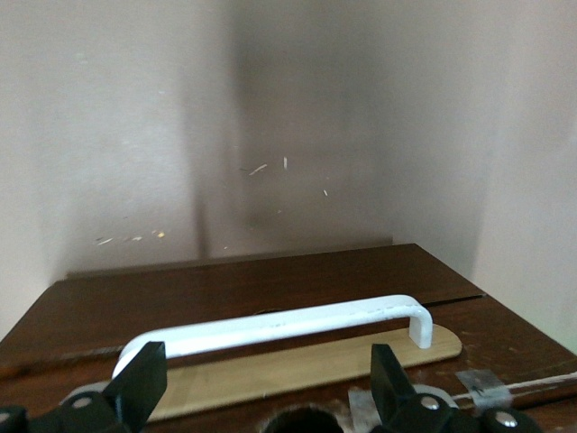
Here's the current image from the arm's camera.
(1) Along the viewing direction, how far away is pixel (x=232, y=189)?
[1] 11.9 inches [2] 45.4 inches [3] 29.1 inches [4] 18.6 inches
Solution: 1
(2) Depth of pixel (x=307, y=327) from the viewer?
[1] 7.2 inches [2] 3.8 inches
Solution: 1
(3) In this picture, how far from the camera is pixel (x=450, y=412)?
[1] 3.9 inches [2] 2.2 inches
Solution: 1
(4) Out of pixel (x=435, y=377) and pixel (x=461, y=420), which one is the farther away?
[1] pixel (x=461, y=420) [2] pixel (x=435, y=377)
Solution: 2
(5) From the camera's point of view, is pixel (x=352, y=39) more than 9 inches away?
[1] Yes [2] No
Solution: 1
